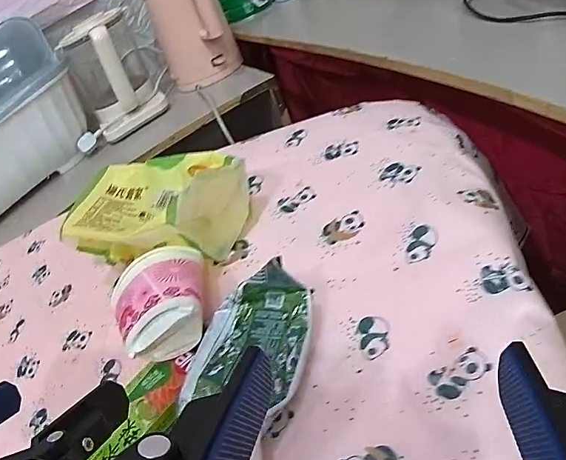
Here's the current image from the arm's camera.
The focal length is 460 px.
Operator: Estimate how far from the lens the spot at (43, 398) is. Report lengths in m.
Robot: 0.360 meters
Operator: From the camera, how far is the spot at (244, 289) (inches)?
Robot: 12.3 inches
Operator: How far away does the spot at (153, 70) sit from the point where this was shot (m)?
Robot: 0.932 meters
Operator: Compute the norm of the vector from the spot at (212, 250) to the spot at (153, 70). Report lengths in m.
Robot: 0.692 meters
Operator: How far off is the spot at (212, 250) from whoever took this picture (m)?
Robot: 0.387 meters
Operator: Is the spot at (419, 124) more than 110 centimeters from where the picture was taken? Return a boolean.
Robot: false
